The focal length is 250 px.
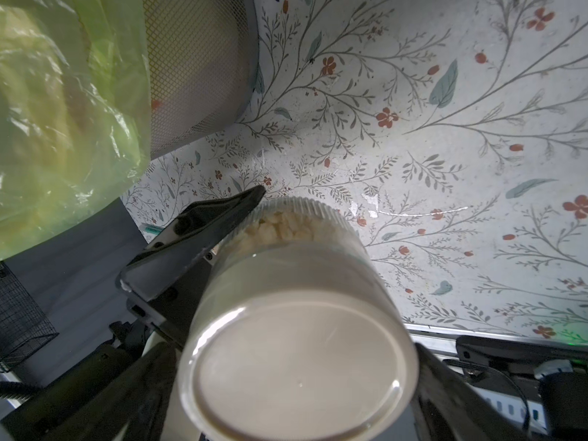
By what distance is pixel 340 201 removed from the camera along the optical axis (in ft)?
1.019

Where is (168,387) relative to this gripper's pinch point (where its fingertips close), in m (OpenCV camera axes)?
(-0.048, 0.011, 0.000)

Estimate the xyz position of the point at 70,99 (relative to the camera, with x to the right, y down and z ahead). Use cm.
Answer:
(-11.4, -5.8, 12.4)

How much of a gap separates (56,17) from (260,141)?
0.235 metres

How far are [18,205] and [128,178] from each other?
0.058m

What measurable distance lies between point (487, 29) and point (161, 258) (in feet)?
0.848

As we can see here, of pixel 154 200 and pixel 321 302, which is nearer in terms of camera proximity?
pixel 321 302

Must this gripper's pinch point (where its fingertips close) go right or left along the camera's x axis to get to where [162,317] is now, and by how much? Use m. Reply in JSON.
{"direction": "left", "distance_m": 0.070}

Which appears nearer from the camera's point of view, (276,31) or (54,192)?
(54,192)

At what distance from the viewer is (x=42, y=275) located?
59.8cm

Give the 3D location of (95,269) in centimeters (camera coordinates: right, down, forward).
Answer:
(-54.8, 12.6, 67.8)

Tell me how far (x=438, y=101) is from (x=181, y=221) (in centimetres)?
22.4

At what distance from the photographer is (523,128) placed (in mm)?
192

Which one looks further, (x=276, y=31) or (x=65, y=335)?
(x=65, y=335)

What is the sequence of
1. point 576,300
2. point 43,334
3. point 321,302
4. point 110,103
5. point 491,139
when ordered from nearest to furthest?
1. point 321,302
2. point 110,103
3. point 491,139
4. point 576,300
5. point 43,334

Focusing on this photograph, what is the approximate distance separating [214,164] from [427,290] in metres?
0.354

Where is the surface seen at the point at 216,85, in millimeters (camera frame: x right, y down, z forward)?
(-81, -131, 255)

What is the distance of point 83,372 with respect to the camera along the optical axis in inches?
6.69

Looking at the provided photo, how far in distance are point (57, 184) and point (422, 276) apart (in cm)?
34.0

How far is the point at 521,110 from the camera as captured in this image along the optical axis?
18.8 centimetres

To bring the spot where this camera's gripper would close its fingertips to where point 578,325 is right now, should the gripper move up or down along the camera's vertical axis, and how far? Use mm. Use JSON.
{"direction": "down", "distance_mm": 41}

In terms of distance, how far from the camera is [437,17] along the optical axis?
18.9 centimetres

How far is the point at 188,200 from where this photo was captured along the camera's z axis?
0.499 m

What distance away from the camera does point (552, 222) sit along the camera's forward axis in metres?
0.209

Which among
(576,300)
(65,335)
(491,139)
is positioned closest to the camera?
(491,139)

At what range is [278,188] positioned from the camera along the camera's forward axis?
35.5 centimetres

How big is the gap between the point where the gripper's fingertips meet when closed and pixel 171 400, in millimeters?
92
